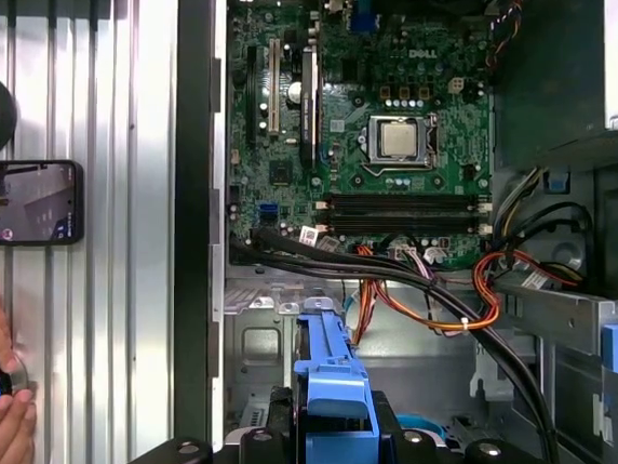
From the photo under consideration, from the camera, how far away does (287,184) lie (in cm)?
39.5

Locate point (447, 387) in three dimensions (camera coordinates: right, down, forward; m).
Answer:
(0.134, 0.150, 0.410)

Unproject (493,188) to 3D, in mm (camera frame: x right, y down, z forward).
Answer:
(177, -42, 411)

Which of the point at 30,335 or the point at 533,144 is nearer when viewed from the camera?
the point at 533,144

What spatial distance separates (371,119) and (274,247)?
15.6cm

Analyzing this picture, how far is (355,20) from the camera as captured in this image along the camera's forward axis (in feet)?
1.29

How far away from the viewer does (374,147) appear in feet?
1.30

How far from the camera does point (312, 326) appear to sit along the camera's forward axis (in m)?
0.20

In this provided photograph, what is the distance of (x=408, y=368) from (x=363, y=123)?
236mm

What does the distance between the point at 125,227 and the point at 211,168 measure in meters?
0.21

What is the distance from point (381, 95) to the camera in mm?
394

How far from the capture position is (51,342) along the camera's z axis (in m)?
0.40

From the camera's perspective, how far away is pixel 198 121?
0.24 metres

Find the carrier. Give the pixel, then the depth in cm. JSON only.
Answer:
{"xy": [331, 389], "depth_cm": 12.0}

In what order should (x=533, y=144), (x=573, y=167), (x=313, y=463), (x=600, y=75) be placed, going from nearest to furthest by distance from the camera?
(x=313, y=463)
(x=600, y=75)
(x=533, y=144)
(x=573, y=167)

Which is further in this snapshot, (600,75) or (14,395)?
(14,395)

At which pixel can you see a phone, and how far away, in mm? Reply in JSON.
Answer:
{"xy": [17, 201], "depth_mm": 394}

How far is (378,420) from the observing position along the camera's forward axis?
0.12 meters

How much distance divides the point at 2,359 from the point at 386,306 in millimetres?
355
